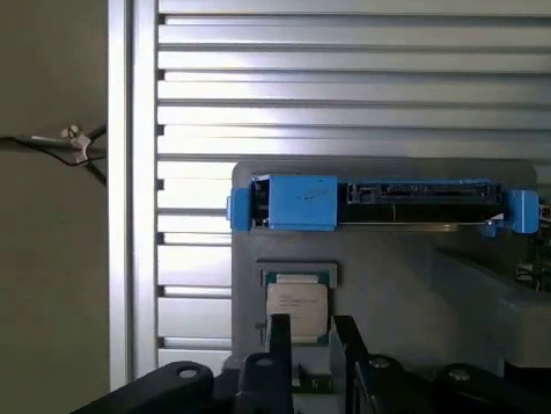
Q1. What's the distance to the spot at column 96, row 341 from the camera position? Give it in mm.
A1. 1178

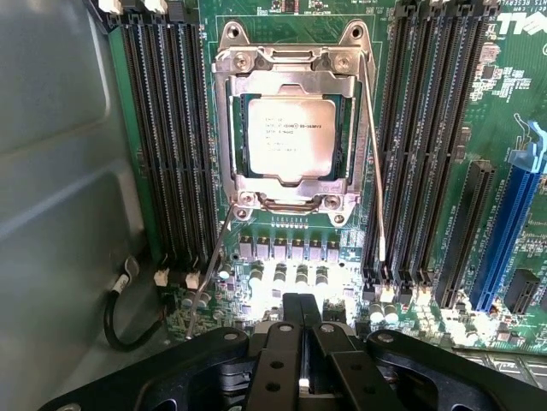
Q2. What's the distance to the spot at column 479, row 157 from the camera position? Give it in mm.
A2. 169

